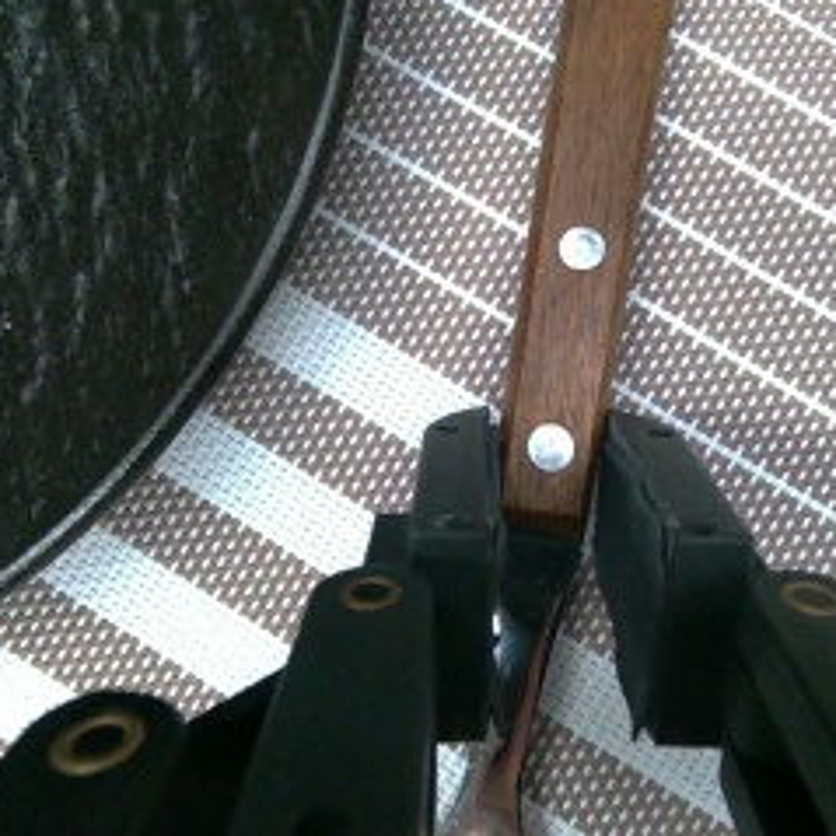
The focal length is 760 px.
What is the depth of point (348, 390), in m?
0.116
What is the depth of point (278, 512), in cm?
11.5
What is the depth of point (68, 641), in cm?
11.5
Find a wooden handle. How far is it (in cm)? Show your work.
Pixel: (613, 33)
Endpoints: (529, 252), (629, 268)
Size in the image = sqrt((629 - 529)**2 + (268 - 252)**2) = 101 px
Real size ~ 1.2 cm
Distance = focal length * real size / size in the image = 760 * 1.2 / 101 = 9.0 cm
